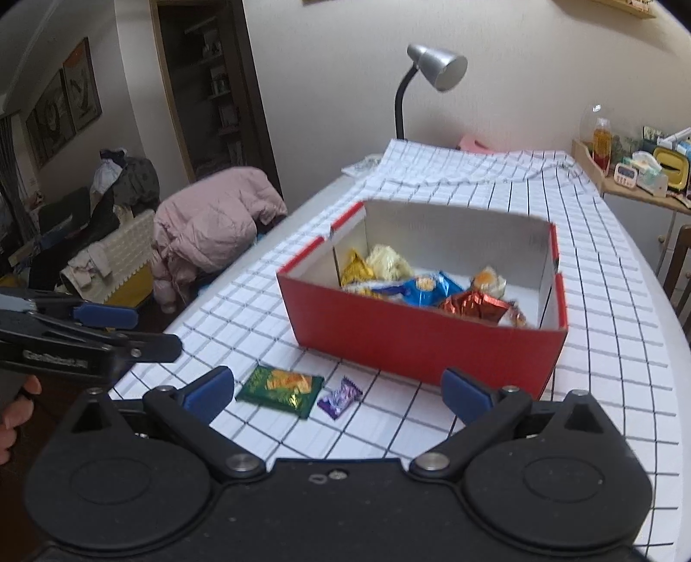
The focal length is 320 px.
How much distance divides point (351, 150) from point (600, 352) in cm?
117.2

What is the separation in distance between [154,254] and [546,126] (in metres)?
1.527

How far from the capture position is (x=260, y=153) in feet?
8.799

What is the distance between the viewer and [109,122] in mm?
1588

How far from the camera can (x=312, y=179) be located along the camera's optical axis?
1.371 m

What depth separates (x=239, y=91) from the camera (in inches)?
93.57

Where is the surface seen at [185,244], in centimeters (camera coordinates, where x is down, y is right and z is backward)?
(-17.2, -54.4, -103.6)

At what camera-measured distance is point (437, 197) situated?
0.712 metres

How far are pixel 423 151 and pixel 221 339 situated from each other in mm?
857

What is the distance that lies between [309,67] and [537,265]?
1171mm

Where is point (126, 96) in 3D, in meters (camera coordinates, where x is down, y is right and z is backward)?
(-1.260, -1.362, -1.427)

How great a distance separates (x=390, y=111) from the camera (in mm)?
1062

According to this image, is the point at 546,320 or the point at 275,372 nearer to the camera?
the point at 546,320

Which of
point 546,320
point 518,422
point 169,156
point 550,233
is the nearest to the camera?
point 518,422

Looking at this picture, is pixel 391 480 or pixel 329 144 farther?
pixel 329 144

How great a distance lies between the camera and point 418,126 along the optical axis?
3.478 feet

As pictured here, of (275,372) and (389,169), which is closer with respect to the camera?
(275,372)

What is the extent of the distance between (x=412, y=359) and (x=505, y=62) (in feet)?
3.595

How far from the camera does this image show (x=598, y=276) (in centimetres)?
39.5

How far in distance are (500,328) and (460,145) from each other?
97.1 cm

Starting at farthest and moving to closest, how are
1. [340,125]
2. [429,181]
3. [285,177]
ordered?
[285,177]
[340,125]
[429,181]

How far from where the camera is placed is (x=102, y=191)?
1.601 m

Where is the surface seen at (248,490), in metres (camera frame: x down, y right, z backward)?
(0.035, -0.016, -0.048)
